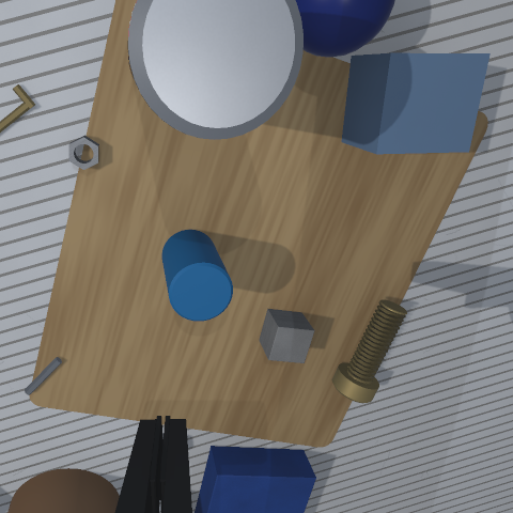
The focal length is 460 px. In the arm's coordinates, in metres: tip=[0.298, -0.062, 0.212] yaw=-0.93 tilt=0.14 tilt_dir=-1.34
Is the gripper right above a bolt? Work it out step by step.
Bolt: pixel (370, 354)
Where the gripper would land: (143, 221)
Gap right in the picture ≈ 0.152 m
Gap up in the picture ≈ -0.097 m
Picture right, in the arm's axes = (cos(yaw), sin(yaw)) = (cos(-0.93), sin(-0.93)) = (0.598, -0.802)
Picture up, in the arm's axes = (-sin(yaw), cos(yaw)) = (0.802, 0.598)
Move = gap right * picture right + gap up * picture up = 0.152 * (0.598, -0.802) + (-0.097) * (0.802, 0.598) = (0.013, -0.180) m
Goal = tip + move = (0.298, -0.062) + (0.013, -0.180) = (0.311, -0.242) m
Length of the move = sqrt(0.013^2 + (-0.180)^2) = 0.180 m
Lined up (within 0.02 m)? 0.180 >= 0.02, so no
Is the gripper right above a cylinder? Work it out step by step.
Cylinder: pixel (196, 276)
Where the gripper would land: (143, 221)
Gap right in the picture ≈ 0.025 m
Gap up in the picture ≈ -0.013 m
Picture right, in the arm's axes = (cos(yaw), sin(yaw)) = (cos(-0.93), sin(-0.93)) = (0.598, -0.802)
Picture up, in the arm's axes = (-sin(yaw), cos(yaw)) = (0.802, 0.598)
Move = gap right * picture right + gap up * picture up = 0.025 * (0.598, -0.802) + (-0.013) * (0.802, 0.598) = (0.005, -0.028) m
Goal = tip + move = (0.298, -0.062) + (0.005, -0.028) = (0.303, -0.090) m
Length of the move = sqrt(0.005^2 + (-0.028)^2) = 0.028 m
Lined up (within 0.02 m)? 0.028 >= 0.02, so no
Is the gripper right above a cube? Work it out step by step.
Cube: pixel (285, 336)
Where the gripper would land: (143, 221)
Gap right in the picture ≈ 0.089 m
Gap up in the picture ≈ -0.075 m
Picture right, in the arm's axes = (cos(yaw), sin(yaw)) = (cos(-0.93), sin(-0.93)) = (0.598, -0.802)
Picture up, in the arm's axes = (-sin(yaw), cos(yaw)) = (0.802, 0.598)
Move = gap right * picture right + gap up * picture up = 0.089 * (0.598, -0.802) + (-0.075) * (0.802, 0.598) = (-0.007, -0.116) m
Goal = tip + move = (0.298, -0.062) + (-0.007, -0.116) = (0.291, -0.178) m
Length of the move = sqrt((-0.007)^2 + (-0.116)^2) = 0.116 m
Lined up (within 0.02 m)? 0.116 >= 0.02, so no
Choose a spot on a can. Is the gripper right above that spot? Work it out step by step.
Can: pixel (215, 61)
Where the gripper would land: (143, 221)
Gap right in the picture ≈ 0.023 m
Gap up in the picture ≈ 0.090 m
Picture right, in the arm's axes = (cos(yaw), sin(yaw)) = (cos(-0.93), sin(-0.93)) = (0.598, -0.802)
Picture up, in the arm's axes = (-sin(yaw), cos(yaw)) = (0.802, 0.598)
Move = gap right * picture right + gap up * picture up = 0.023 * (0.598, -0.802) + 0.090 * (0.802, 0.598) = (0.086, 0.035) m
Goal = tip + move = (0.298, -0.062) + (0.086, 0.035) = (0.384, -0.027) m
Length of the move = sqrt(0.086^2 + 0.035^2) = 0.093 m
Lined up (within 0.02 m)? 0.093 >= 0.02, so no
